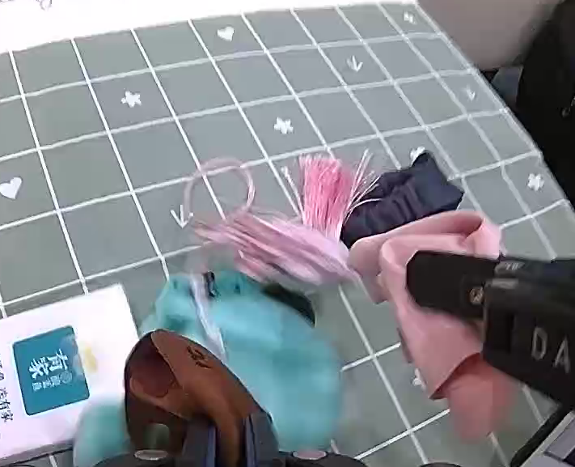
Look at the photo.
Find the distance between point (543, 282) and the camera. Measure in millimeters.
117

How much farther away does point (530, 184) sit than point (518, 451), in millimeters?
143

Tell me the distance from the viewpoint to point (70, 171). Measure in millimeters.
350

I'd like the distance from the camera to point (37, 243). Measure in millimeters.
320

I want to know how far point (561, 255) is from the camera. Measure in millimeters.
433

